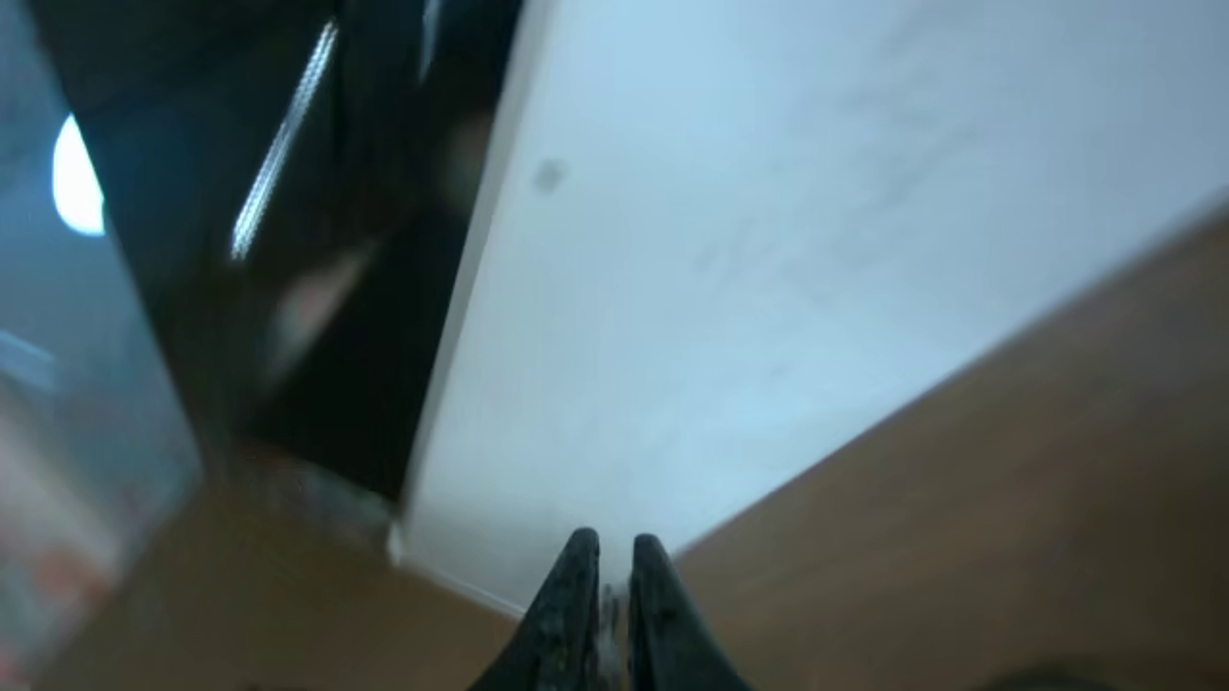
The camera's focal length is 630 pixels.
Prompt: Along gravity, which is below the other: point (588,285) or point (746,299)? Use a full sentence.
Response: Of point (588,285) and point (746,299), point (746,299) is lower.

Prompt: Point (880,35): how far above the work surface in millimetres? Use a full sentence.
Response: Relative to the work surface, the height of point (880,35) is 200 millimetres.

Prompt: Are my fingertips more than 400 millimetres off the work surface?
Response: no

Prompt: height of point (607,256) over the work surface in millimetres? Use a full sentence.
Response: Measured up from the work surface, point (607,256) is at 268 millimetres.

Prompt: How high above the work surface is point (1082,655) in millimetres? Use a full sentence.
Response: Measured up from the work surface, point (1082,655) is at 0 millimetres.

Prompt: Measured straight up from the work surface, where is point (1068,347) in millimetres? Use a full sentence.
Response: Point (1068,347) is 0 millimetres above the work surface.

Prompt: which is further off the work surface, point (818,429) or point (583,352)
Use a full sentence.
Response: The one that's higher is point (583,352).

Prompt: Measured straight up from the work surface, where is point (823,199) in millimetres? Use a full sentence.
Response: Measured up from the work surface, point (823,199) is at 164 millimetres.

